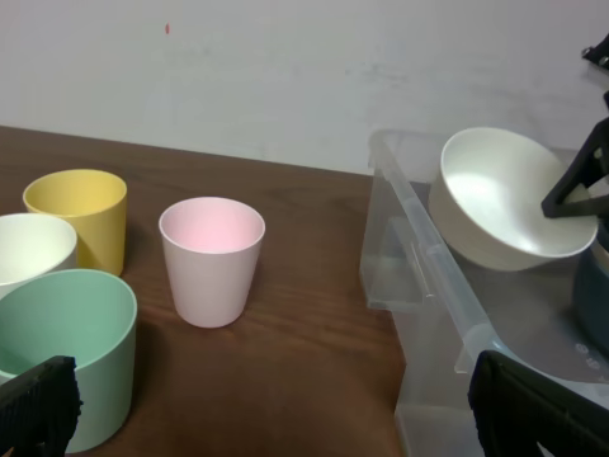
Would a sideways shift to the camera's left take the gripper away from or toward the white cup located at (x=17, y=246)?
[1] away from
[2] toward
2
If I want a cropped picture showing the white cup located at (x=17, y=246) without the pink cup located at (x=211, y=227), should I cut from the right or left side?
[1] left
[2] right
2
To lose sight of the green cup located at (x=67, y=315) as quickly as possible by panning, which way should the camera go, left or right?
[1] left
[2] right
2
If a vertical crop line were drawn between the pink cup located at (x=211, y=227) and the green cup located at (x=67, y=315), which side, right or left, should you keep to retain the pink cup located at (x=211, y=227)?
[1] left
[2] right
2
